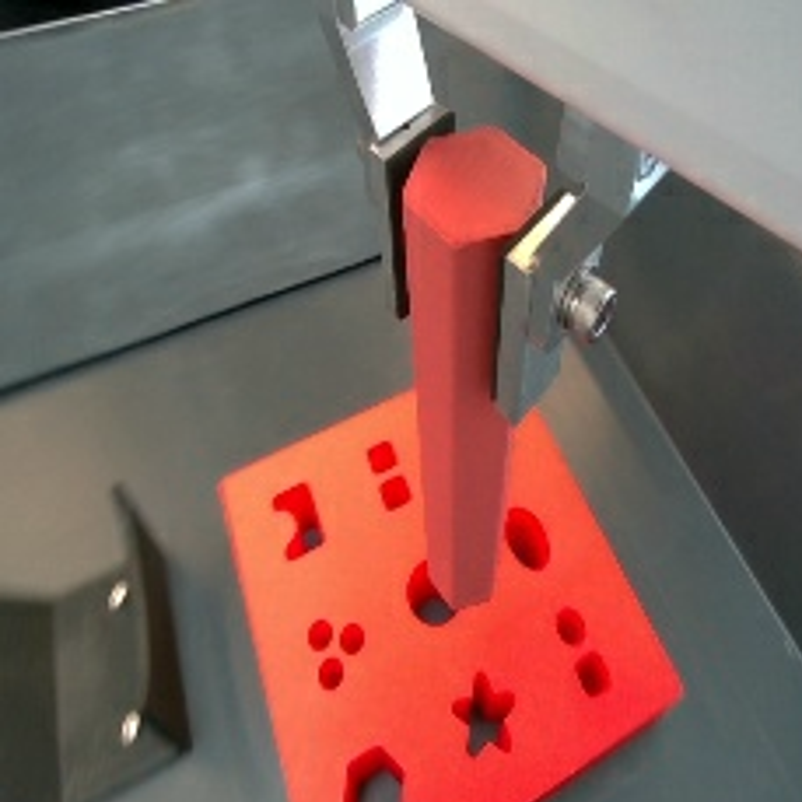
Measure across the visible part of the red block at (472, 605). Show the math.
Actual size: about 22.4 cm
Endpoints: (271, 706), (603, 540)
Apparent size = sqrt((603 - 271)^2 + (706 - 540)^2) = 371 px
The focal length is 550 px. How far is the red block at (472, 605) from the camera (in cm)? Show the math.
Distance from the camera = focal length * actual size / apparent size = 550 * 22.4 / 371 = 33.2 cm
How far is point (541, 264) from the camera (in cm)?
11.0
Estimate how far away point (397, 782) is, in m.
0.34
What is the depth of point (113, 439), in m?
0.45
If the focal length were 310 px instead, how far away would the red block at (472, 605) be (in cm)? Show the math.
Distance from the camera = focal length * actual size / apparent size = 310 * 22.4 / 371 = 18.7 cm
